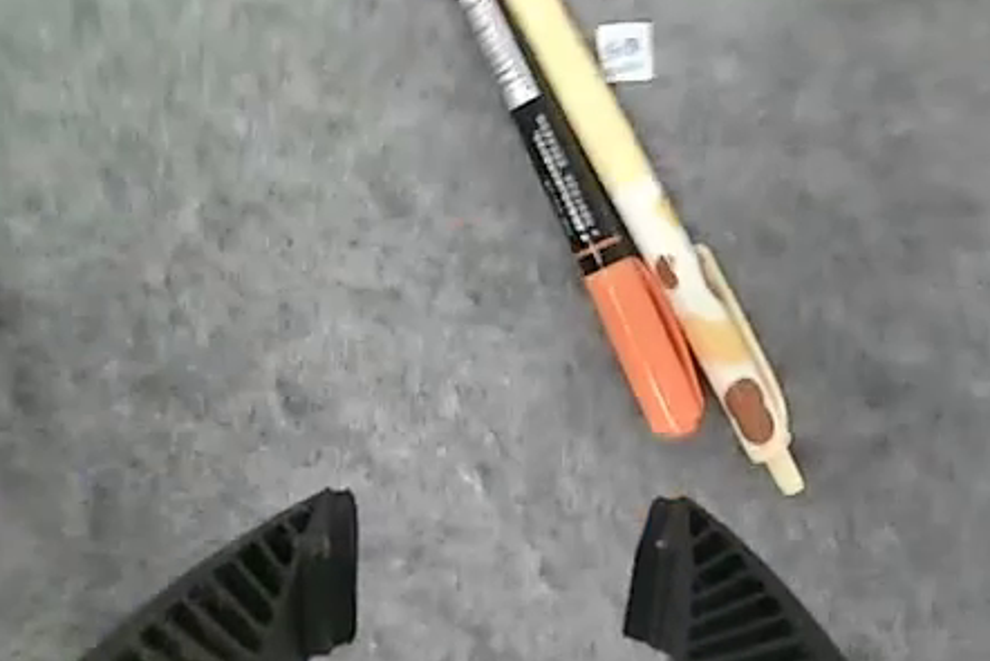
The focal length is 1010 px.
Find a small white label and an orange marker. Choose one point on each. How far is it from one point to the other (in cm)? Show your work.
Small white label: at (621, 48), depth: about 23.5 cm
Orange marker: at (554, 160), depth: about 22.6 cm
Difference across the image: about 3.2 cm
Depth difference = 23.5 - 22.6 = 0.9 cm
Total distance = sqrt(difference across the image^2 + depth difference^2) = sqrt(3.2^2 + 0.9^2) = 3.3 cm
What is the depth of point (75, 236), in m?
0.22
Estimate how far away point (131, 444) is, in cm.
22.3
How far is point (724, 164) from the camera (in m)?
0.24
